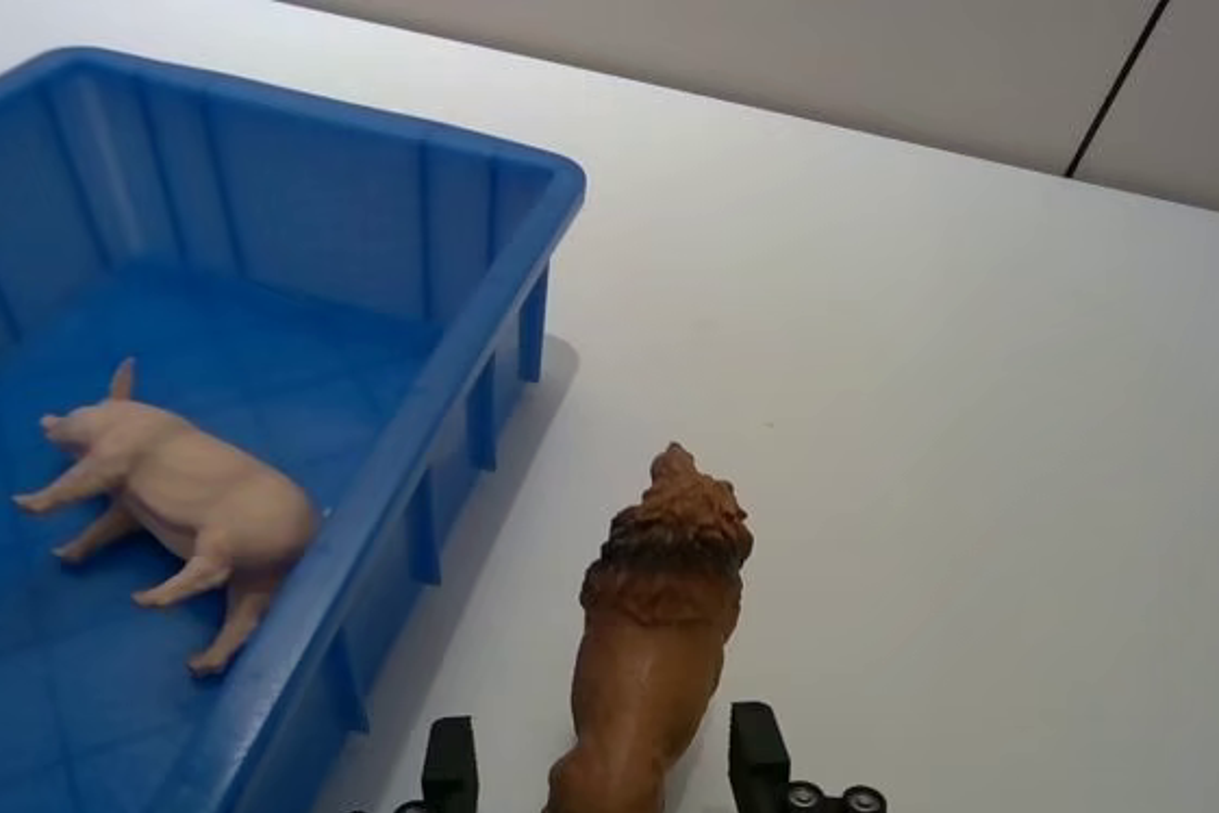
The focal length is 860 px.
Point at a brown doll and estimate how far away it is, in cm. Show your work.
Pixel: (648, 631)
Edge pixels: (574, 666), (707, 705)
Span in pixels = √((707 − 574)² + (705 − 666)²) = 139 px
Real span ≈ 2.8 cm
Distance from the camera = focal length × real span / span in pixels = 860 × 2.8 / 139 = 17.3 cm
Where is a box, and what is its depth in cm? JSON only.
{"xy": [324, 111], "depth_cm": 26.6}
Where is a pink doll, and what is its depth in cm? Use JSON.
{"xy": [194, 501], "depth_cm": 21.0}
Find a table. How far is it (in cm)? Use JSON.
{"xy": [931, 435], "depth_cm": 30.6}
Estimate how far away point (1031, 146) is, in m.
0.465
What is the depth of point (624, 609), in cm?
17.4
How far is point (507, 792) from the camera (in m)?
0.203
